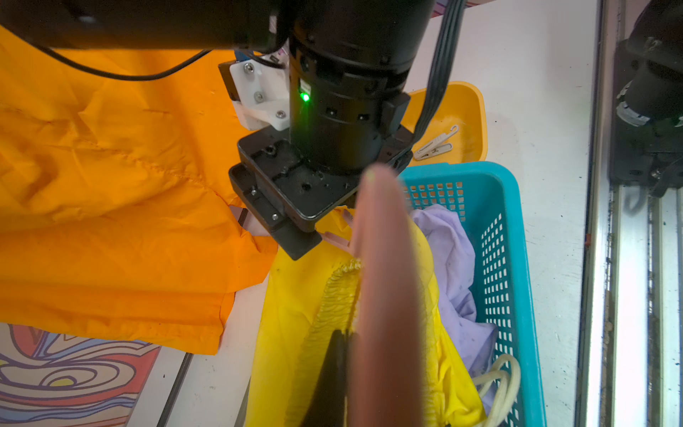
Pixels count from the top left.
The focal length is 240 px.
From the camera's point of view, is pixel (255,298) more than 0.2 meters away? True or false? true
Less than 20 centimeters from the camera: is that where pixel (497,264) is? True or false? false
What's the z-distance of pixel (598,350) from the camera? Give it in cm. Depth: 24.1 centimeters.
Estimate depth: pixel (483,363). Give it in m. Its depth is about 0.237 meters.
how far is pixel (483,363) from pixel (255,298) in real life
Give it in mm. Estimated: 388 millimeters.
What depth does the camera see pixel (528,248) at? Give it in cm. 29.5 centimeters or so.
